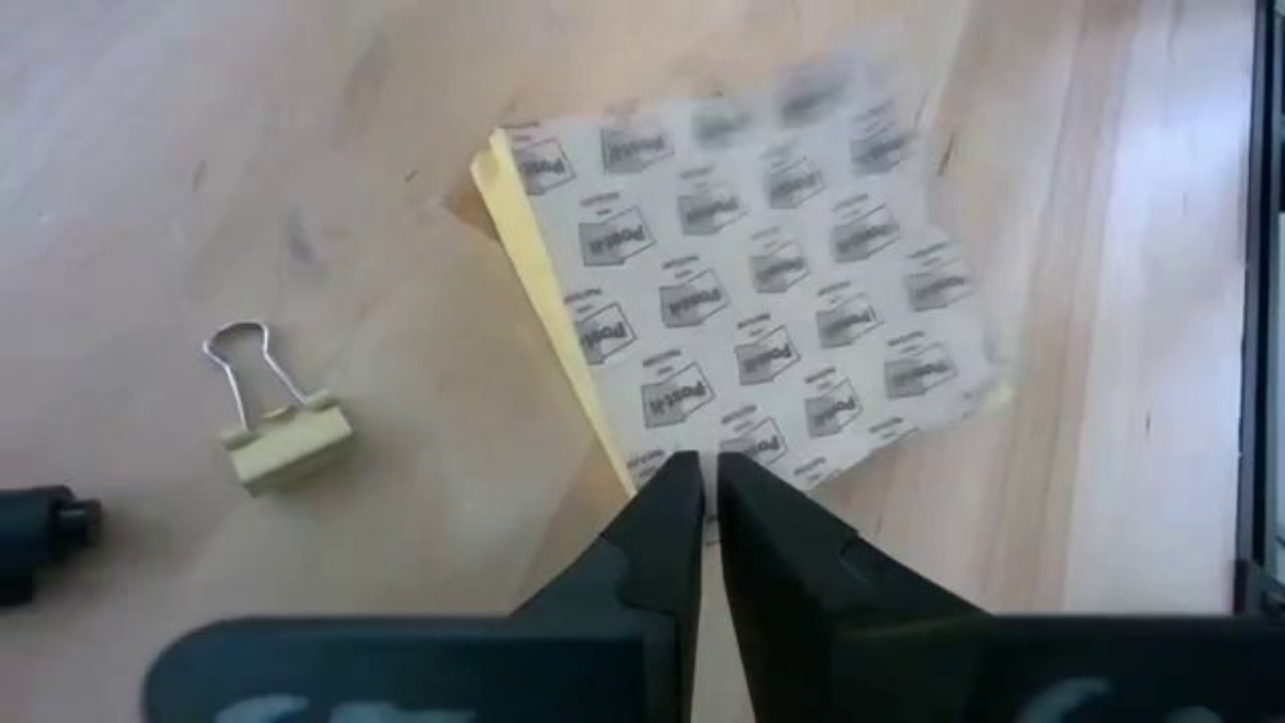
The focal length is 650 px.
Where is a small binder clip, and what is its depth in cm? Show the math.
Pixel: (278, 448)
Edges: (229, 323), (304, 472)
Size in the image = √((304 - 229)² + (472 - 323)²) = 167 px
True size ≈ 2.2 cm
Depth = focal length × true size / size in the image = 650 × 2.2 / 167 = 8.6 cm
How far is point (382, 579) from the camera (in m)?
0.088
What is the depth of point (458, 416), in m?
0.095
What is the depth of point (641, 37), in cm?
12.2
